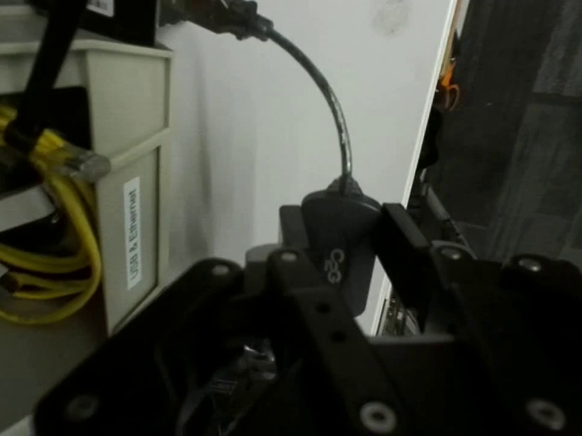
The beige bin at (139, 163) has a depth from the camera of 21.7 centimetres.
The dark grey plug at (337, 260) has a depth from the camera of 17.0 centimetres.
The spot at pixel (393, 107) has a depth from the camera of 22.3 centimetres.
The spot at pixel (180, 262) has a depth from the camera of 31.1 centimetres.
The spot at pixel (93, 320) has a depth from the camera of 28.6 centimetres.
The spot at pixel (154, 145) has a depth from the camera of 22.3 centimetres.
